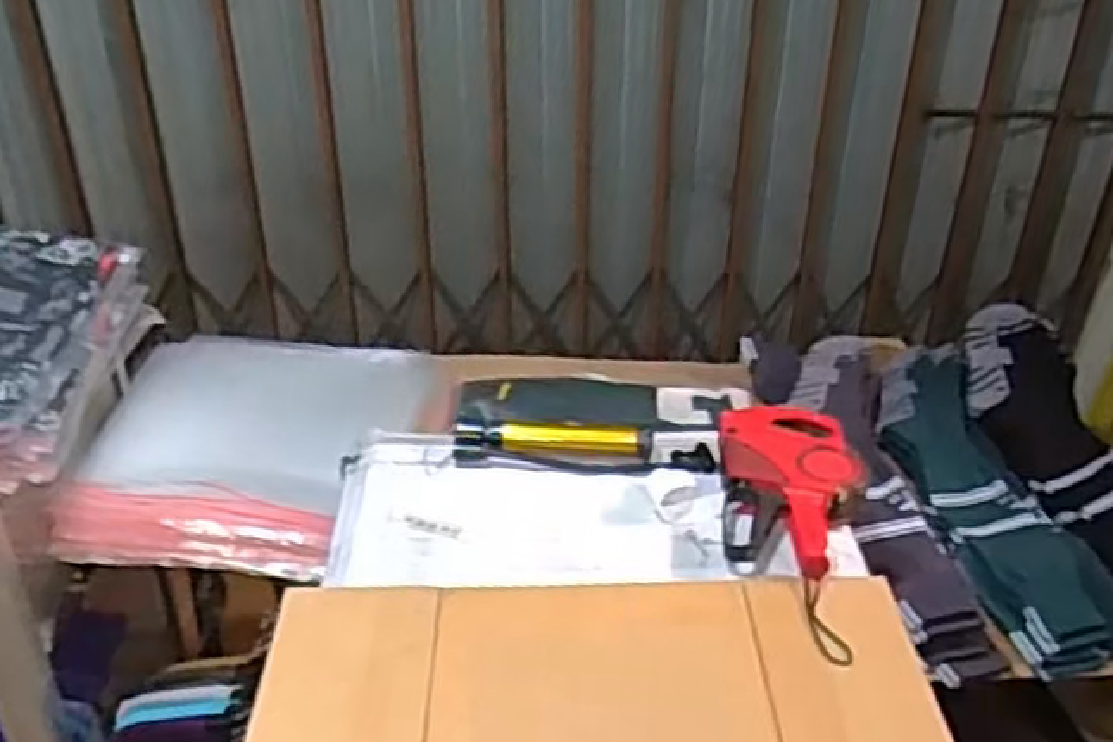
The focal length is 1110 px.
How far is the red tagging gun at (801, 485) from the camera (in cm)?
103.2
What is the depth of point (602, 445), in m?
1.06
